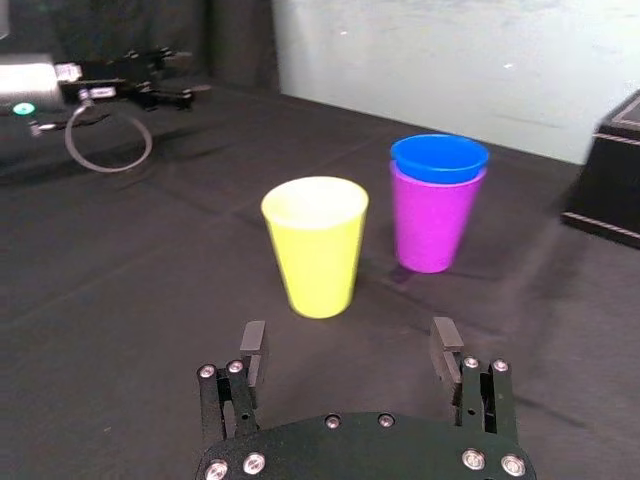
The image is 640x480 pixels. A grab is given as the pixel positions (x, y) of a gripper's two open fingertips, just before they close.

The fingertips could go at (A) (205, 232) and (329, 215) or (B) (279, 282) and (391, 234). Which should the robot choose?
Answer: B

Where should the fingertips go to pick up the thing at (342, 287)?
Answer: [[251, 242], [382, 235]]

